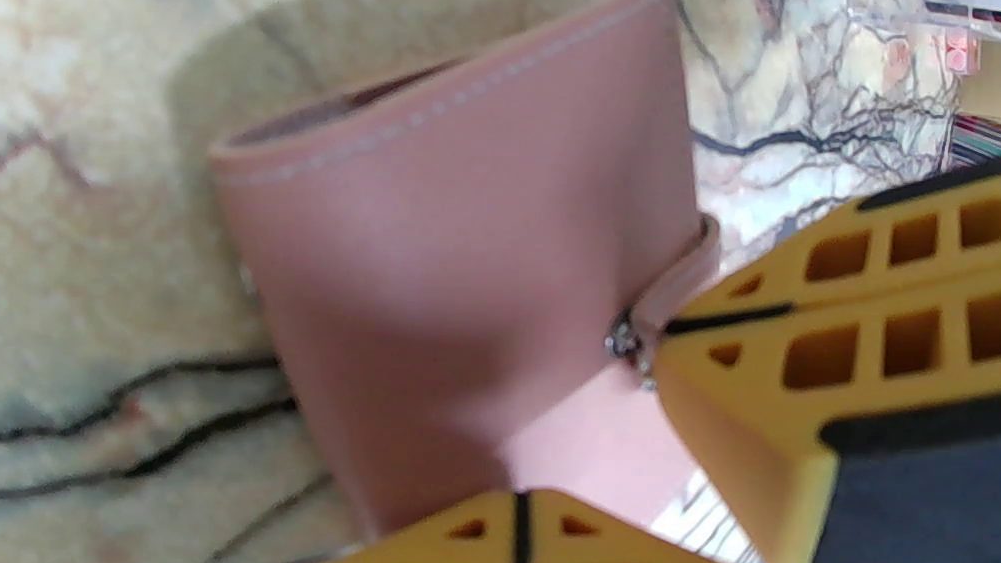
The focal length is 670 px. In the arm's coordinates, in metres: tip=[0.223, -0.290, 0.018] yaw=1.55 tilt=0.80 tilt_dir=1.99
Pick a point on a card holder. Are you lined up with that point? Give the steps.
Card holder: pixel (463, 251)
Where the gripper would land if lowered vertically: (433, 459)
Gap right in the image ≈ -0.008 m, after correcting for the viewing angle (in raw pixels, the point is right of the landing spot)
Gap up in the image ≈ 0.040 m
Image right, in the arm's axes = (cos(yaw), sin(yaw)) = (cos(1.55), sin(1.55)) = (0.021, 1.000)
Image up, in the arm's axes = (-sin(yaw), cos(yaw)) = (-1.000, 0.021)
Move = gap right × image right + gap up × image up = -0.008 × (0.021, 1.000) + 0.040 × (-1.000, 0.021) = (-0.040, -0.007) m
New position = tip + move = (0.223, -0.290) + (-0.040, -0.007) = (0.183, -0.297) m
Length of the move = √((-0.040)² + (-0.007)²) = 0.041 m
Lined up (within 0.02 m)? 0.041 ≥ 0.02, so no
